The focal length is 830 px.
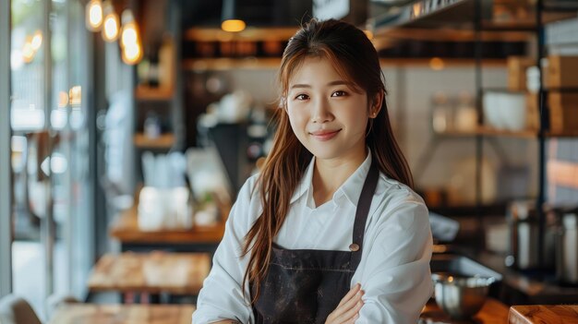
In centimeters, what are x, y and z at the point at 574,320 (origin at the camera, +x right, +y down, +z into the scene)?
(66, 36, 191)

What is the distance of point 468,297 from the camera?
2787 mm

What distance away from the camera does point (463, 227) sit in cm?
745

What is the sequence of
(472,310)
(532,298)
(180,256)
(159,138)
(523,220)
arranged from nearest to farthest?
(472,310)
(532,298)
(523,220)
(180,256)
(159,138)

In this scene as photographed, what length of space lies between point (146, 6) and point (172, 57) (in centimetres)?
99

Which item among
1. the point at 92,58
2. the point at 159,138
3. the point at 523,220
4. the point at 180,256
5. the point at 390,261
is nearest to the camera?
the point at 390,261

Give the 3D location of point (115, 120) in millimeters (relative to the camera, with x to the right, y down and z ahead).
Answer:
(-1935, -464, 9320)

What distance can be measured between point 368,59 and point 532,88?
9.91 feet

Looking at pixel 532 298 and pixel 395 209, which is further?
pixel 532 298

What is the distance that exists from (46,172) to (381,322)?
3419mm

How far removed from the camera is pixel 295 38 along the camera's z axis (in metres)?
2.16

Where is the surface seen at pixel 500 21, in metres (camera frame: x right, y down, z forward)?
(1.33, -0.88, 5.23)

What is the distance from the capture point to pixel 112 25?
6730 mm

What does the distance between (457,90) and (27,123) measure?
21.1 feet

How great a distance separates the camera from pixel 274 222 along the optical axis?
225 cm

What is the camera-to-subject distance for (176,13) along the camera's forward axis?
9.12 metres

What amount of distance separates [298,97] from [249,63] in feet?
24.1

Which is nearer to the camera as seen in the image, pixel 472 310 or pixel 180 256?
pixel 472 310

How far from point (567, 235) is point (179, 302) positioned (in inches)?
102

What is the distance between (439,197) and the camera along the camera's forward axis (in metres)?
8.93

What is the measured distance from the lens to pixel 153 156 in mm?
9484

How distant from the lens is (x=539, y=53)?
4043 millimetres

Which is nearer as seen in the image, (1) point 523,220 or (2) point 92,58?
(1) point 523,220
